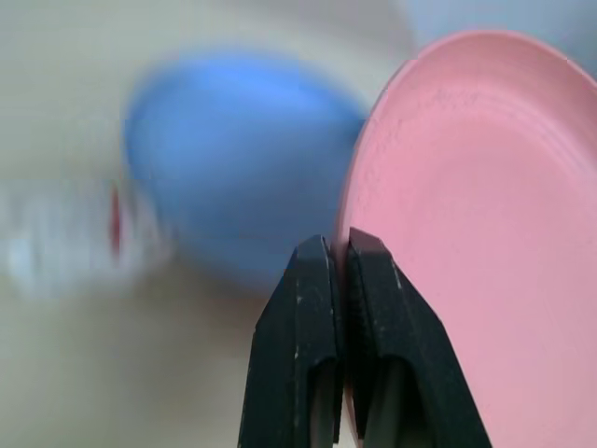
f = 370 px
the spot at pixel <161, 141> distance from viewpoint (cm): 23.5
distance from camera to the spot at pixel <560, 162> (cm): 18.6
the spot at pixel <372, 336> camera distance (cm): 6.2
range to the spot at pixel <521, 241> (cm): 15.8
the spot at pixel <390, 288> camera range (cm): 6.9
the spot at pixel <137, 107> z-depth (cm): 23.5
